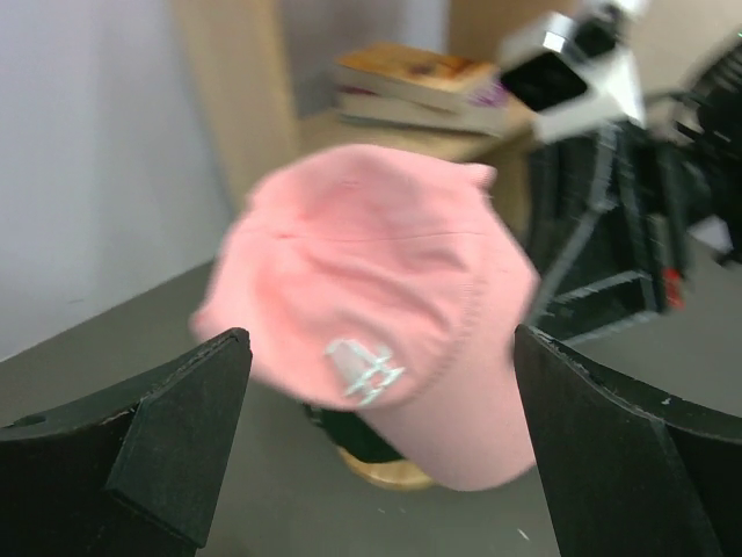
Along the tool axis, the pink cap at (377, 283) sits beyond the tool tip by 5.6 centimeters.
